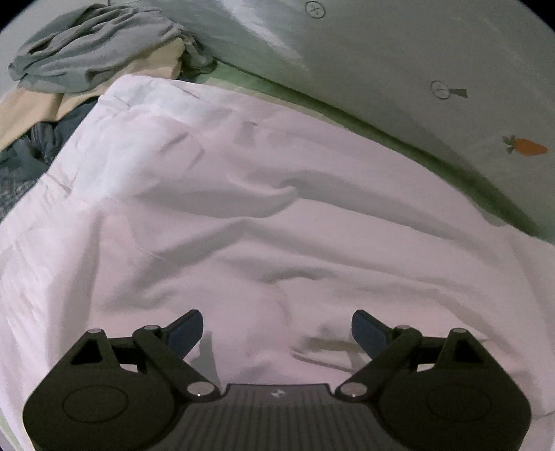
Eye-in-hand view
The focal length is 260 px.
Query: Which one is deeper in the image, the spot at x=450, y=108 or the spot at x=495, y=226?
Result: The spot at x=495, y=226.
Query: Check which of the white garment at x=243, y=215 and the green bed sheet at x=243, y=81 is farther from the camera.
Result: The green bed sheet.
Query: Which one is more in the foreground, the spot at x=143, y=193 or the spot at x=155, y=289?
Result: The spot at x=155, y=289.
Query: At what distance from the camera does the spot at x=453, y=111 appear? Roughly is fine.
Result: 244 mm.
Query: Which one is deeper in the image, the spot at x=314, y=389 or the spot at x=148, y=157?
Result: The spot at x=148, y=157.
